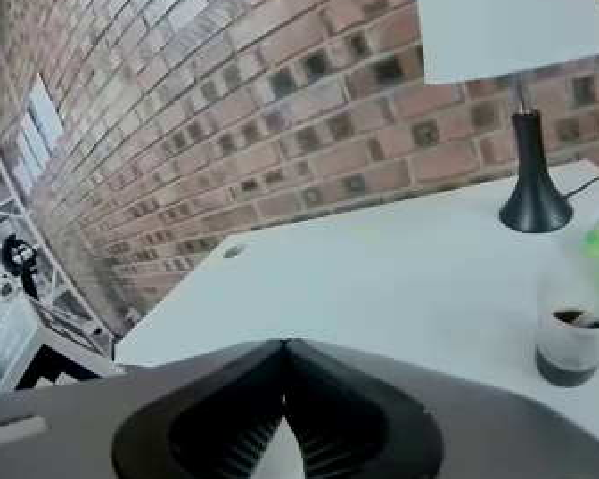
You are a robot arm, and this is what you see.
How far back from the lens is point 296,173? 21.4 inches.
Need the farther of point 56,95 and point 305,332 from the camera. Point 56,95.
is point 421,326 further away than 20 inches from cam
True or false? False.
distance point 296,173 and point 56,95 39.8 inches.
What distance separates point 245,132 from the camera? 20.9 inches.
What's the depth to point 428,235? 14.2 inches.
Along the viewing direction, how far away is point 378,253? 14.8 inches.
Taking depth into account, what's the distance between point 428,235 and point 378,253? 2.9 inches.
